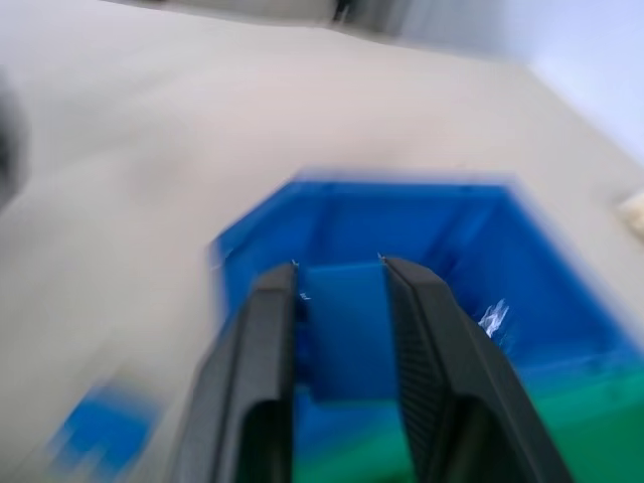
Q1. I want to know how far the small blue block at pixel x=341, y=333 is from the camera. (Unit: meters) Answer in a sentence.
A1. That's 0.091 m.

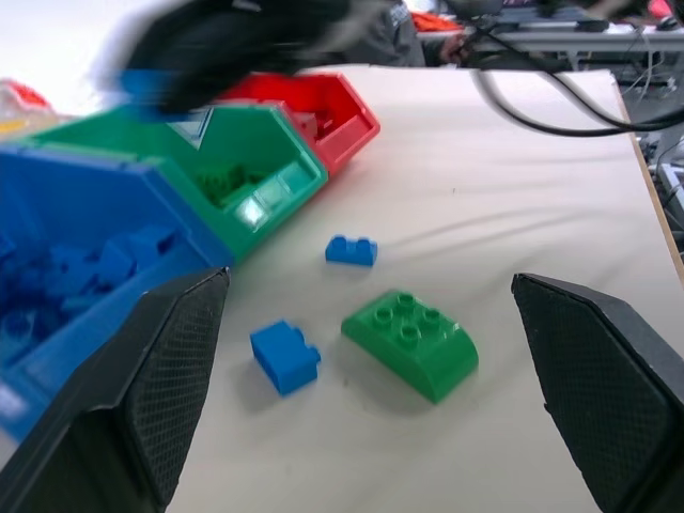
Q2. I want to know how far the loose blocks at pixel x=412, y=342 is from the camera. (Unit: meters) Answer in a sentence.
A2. That's 0.181 m.

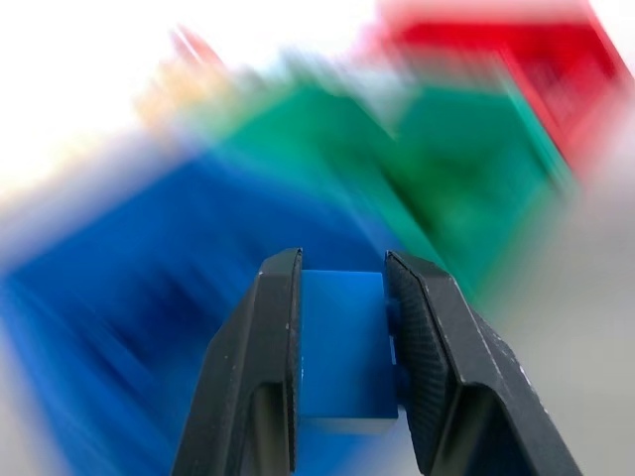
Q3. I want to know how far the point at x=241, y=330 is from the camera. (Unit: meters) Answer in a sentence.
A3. That's 0.065 m.

